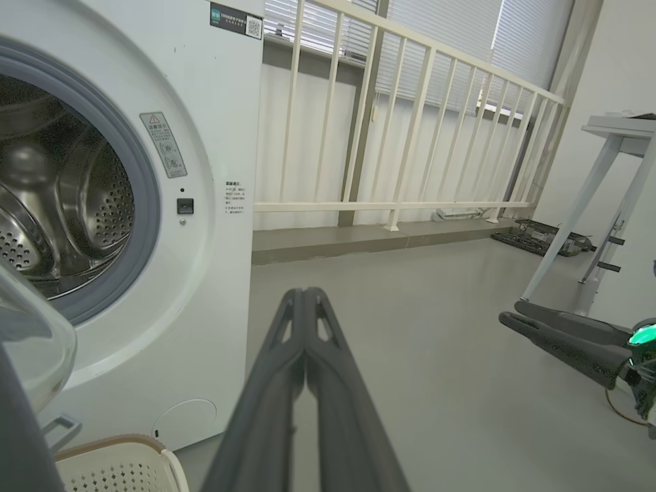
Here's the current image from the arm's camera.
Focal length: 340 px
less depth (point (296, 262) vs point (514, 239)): Point (296, 262)
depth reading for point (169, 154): 0.41 m
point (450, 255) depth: 1.80 m
